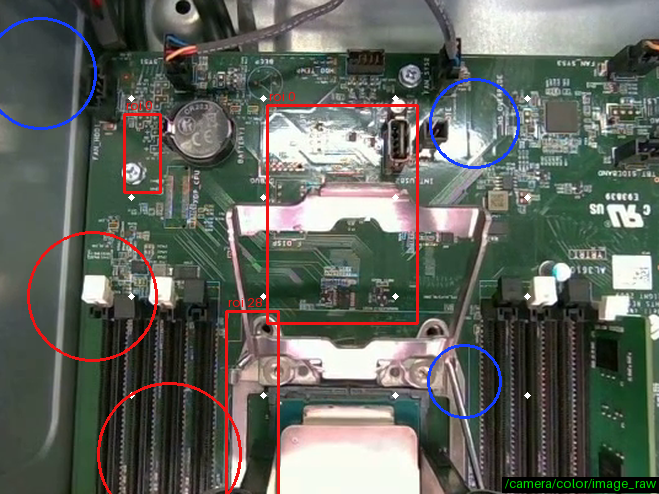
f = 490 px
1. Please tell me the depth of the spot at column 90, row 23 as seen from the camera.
~168 millimetres.
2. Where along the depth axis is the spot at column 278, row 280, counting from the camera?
~163 millimetres.
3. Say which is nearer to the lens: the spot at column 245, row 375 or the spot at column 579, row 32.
The spot at column 245, row 375.
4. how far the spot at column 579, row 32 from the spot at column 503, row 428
~148 millimetres.
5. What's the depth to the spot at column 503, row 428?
~155 millimetres.
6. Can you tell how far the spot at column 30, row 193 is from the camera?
~139 millimetres.
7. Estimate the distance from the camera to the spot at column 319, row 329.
~161 millimetres.
